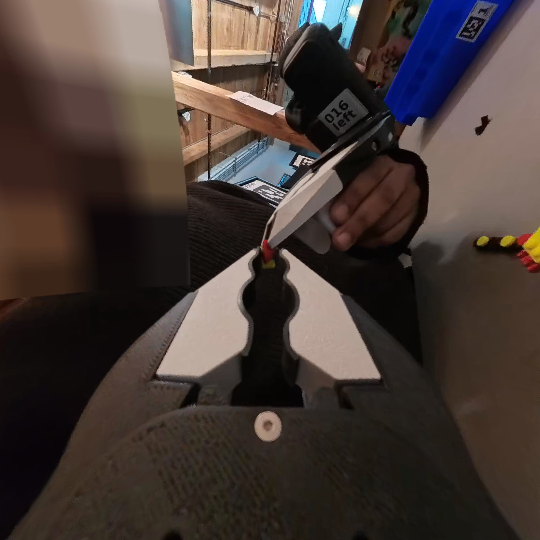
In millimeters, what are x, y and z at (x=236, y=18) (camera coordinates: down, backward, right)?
(-3958, -3561, -533)

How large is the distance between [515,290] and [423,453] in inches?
6.17

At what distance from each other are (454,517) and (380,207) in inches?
6.74

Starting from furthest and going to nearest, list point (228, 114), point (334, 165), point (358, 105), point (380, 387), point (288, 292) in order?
1. point (228, 114)
2. point (358, 105)
3. point (334, 165)
4. point (288, 292)
5. point (380, 387)

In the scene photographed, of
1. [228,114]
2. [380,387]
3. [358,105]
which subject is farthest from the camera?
[228,114]

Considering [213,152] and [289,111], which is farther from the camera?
[213,152]

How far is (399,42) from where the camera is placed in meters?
0.45

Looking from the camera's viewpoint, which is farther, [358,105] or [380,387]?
[358,105]

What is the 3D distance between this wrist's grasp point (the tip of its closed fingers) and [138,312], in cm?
15.9

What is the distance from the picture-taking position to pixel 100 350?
20.7 cm

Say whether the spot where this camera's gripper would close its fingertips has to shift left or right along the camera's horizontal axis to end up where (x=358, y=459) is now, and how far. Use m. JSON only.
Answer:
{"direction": "right", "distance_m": 0.017}

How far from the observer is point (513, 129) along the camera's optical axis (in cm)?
20.8

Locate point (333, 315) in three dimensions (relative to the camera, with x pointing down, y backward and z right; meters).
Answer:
(0.017, -0.084, 0.024)

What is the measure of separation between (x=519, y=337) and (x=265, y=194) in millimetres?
957

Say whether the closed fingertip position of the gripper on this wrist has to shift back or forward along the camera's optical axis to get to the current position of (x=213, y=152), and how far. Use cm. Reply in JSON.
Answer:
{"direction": "forward", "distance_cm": 416.1}

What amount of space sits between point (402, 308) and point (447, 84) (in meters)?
0.46

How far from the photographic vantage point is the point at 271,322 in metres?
0.22

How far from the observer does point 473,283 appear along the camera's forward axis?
178 mm

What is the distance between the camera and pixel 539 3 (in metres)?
0.25

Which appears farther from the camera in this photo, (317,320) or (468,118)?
(468,118)

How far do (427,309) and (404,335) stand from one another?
0.161 feet

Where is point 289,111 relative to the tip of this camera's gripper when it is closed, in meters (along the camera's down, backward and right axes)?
(-1.100, -1.438, 0.137)

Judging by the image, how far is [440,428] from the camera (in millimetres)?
53

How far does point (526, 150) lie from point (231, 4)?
5048mm

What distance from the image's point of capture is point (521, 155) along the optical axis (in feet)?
0.61

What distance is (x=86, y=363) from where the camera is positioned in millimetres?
202

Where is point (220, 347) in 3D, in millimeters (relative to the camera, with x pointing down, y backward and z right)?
(24, -72, -16)
